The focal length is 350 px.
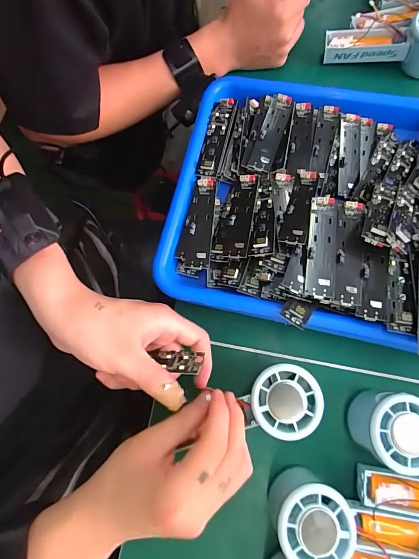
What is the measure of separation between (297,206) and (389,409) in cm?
18.7

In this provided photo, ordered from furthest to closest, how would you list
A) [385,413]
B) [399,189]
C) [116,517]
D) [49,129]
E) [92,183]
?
[92,183] → [49,129] → [399,189] → [385,413] → [116,517]

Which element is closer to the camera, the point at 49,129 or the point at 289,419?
the point at 289,419

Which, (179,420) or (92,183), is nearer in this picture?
(179,420)

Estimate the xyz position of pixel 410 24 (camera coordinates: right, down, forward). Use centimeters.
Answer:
(23.7, -30.0, 37.5)

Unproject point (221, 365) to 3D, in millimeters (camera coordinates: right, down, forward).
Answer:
(13, 86, 361)

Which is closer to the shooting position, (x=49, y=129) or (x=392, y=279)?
(x=392, y=279)

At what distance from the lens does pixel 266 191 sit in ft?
1.106

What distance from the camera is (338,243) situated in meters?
0.294

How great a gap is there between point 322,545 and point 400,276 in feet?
0.700

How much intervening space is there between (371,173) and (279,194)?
9.8 centimetres

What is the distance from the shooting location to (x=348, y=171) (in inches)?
13.40

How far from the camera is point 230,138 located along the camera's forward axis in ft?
1.185

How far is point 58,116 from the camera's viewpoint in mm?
353

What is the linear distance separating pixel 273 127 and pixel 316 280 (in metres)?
0.177

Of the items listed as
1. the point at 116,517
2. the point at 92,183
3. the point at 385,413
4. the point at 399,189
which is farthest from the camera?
the point at 92,183

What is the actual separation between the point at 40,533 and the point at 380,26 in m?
0.601

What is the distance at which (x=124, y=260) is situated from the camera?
0.449m

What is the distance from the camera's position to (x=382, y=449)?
0.275 meters

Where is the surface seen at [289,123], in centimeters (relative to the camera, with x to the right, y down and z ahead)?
(8.6, -16.8, 35.6)

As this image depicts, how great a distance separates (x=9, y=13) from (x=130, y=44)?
14.5 cm

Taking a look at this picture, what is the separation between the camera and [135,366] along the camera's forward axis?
0.269 meters

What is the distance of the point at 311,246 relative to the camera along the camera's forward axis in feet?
0.969
